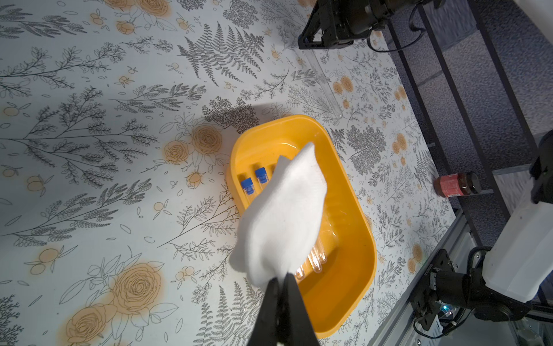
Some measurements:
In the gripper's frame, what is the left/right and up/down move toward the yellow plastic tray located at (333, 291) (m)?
0.077 m right, 0.179 m down

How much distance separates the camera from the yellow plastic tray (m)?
0.277 m

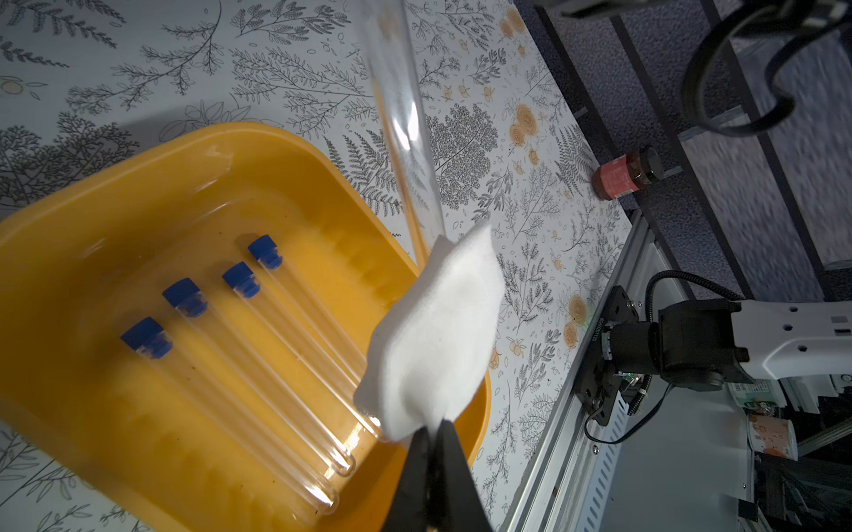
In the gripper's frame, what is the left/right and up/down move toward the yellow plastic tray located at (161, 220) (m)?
0.154 m left, 0.032 m up

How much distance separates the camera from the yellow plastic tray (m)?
0.171 m

